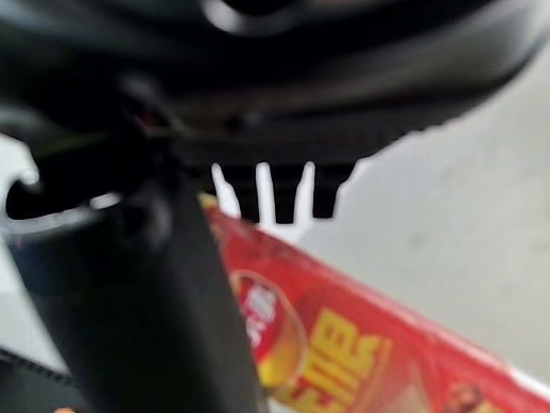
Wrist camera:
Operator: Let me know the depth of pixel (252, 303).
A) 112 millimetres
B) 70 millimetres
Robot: A) 112 millimetres
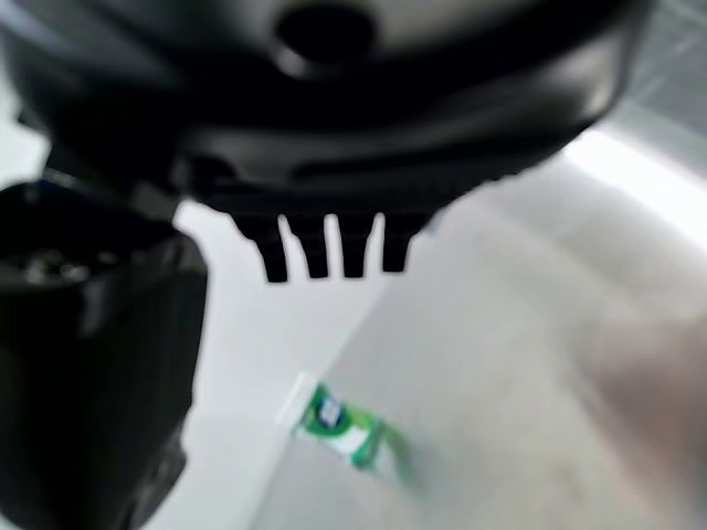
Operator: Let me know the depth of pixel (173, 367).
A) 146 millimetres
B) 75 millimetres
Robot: B) 75 millimetres
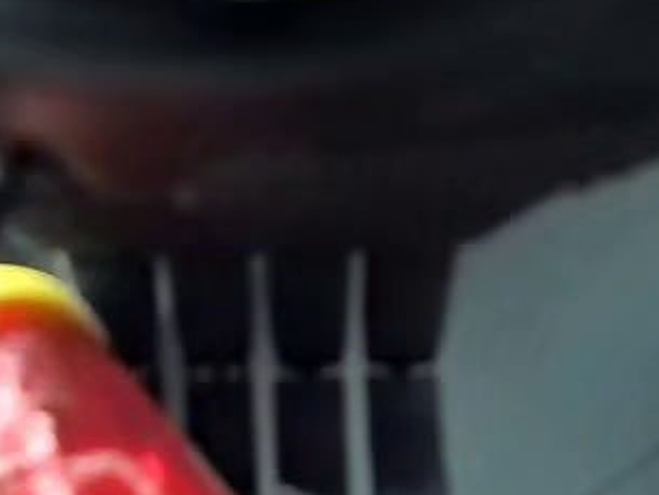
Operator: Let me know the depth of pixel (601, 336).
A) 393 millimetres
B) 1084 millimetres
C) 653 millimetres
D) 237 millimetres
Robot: A) 393 millimetres
